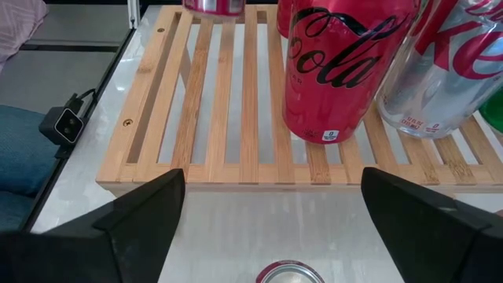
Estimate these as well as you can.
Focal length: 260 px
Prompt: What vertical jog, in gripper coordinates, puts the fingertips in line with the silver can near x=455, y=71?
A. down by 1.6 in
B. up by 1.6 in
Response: B. up by 1.6 in

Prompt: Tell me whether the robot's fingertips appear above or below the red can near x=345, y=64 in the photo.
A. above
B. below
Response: B. below

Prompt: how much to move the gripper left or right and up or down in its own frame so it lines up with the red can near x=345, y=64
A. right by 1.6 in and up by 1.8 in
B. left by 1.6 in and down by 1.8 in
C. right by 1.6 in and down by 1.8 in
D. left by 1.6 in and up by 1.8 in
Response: A. right by 1.6 in and up by 1.8 in

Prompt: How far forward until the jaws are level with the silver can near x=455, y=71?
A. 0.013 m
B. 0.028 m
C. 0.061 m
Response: C. 0.061 m

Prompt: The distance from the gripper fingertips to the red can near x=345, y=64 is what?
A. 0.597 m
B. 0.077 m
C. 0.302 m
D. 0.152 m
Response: B. 0.077 m

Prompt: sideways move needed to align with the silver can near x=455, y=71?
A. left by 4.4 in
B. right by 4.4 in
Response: B. right by 4.4 in

